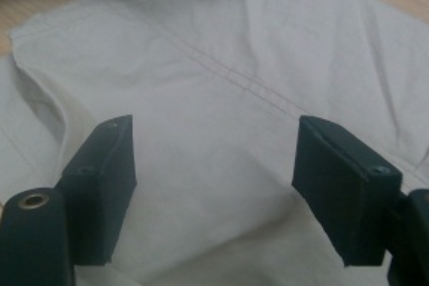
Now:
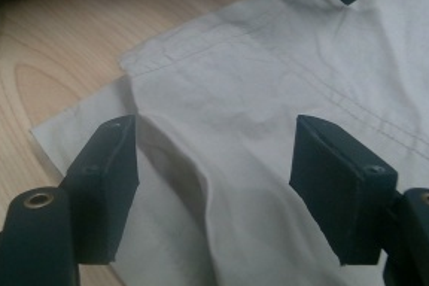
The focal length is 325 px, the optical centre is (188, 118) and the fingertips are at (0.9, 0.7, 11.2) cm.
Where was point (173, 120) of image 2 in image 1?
[50, 75]
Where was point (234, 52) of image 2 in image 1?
[109, 21]
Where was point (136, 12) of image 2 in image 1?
[46, 0]
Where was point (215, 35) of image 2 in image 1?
[94, 7]
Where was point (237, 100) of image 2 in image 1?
[107, 57]
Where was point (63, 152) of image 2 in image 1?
out of view
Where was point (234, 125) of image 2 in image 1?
[104, 77]
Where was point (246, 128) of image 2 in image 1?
[114, 80]
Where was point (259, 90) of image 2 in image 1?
[129, 50]
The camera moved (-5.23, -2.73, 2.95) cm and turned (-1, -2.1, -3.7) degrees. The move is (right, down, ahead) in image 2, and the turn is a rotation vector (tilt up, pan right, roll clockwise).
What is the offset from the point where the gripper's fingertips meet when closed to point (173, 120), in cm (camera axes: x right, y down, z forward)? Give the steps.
In image 1: (50, 75)
Lens distortion: small
With the camera's turn undone = (50, 75) rotated by (1, 2.1, 3.7) degrees = (67, 62)
Shift in x = 67 - 173 = -106 px
Pixels from centre = 67 - 188 = -121 px
Depth = (focal length · move right - pixels from centre · move ahead) / shift = (325 · (-5.23) - (-121) · 2.95) / (-106) = (-1699.75 - (-356.95)) / (-106) = -1342.8 / (-106) = 12.7 cm
Right of the camera = (x - centre x) · depth / focal length = (173 - 188) · 12.7 / 325 = -0.6 cm
Down from the camera = (y - centre y) · depth / focal length = (120 - 118) · 12.7 / 325 = 0.1 cm
From the fingertips = (right, down, depth) - fingertips = (-0.6, 0.1, 12.7) - (0.9, 0.7, 11.2) = (-1.5, -0.6, 1.5) cm
If I closed now, would that point be between the fingertips? maybe
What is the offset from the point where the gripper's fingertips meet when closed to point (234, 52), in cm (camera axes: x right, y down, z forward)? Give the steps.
In image 1: (109, 21)
Lens distortion: small
With the camera's turn undone = (109, 21) rotated by (1, 2.1, 3.7) degrees = (128, 11)
Shift in x = 128 - 234 = -106 px
Pixels from centre = 128 - 188 = -60 px
Depth = (focal length · move right - pixels from centre · move ahead) / shift = (325 · (-5.23) - (-60) · 2.95) / (-106) = (-1699.75 - (-177)) / (-106) = -1522.75 / (-106) = 14.4 cm
Right of the camera = (x - centre x) · depth / focal length = (234 - 188) · 14.4 / 325 = 2.0 cm
Down from the camera = (y - centre y) · depth / focal length = (52 - 118) · 14.4 / 325 = -2.9 cm
From the fingertips = (right, down, depth) - fingertips = (2.0, -2.9, 14.4) - (0.9, 0.7, 11.2) = (1.1, -3.6, 3.2) cm
If I closed now, would that point be between the fingertips? no
